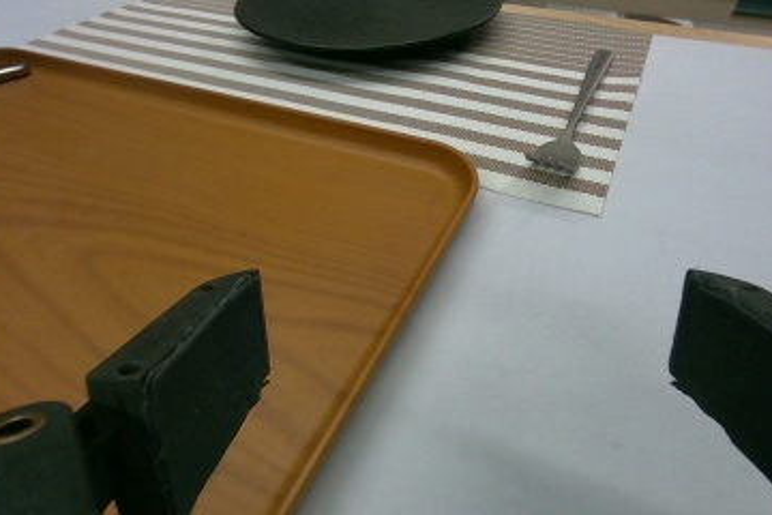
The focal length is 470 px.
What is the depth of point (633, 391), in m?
0.152
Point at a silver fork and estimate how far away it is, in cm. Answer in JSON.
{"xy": [558, 155], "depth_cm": 24.5}
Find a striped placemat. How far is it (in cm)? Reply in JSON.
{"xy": [481, 95], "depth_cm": 29.5}
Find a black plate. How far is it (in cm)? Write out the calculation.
Position in the image: (324, 26)
Endpoints: (245, 25), (474, 25)
Span in pixels = 474 - 245 = 229 px
True span: about 16.4 cm
Depth = focal length * true span / span in pixels = 470 * 16.4 / 229 = 33.7 cm
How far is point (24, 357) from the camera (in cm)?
15.6
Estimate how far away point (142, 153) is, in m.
0.246
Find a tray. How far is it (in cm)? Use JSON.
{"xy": [157, 185], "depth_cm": 22.5}
